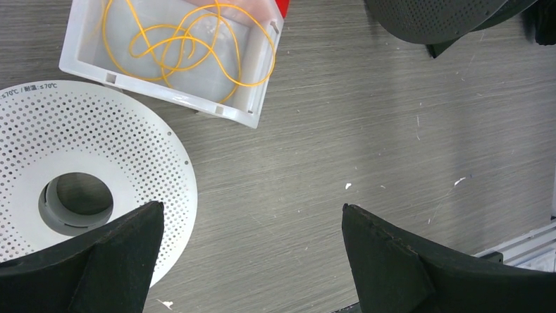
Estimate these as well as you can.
Distance from the fingertips to the white bin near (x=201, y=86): 22.3 centimetres.
The arm's lateral step to align the jaws with the white spool is 16.0 centimetres to the left.
The fingertips would draw level with the white spool after a forward move of 9.2 centimetres.
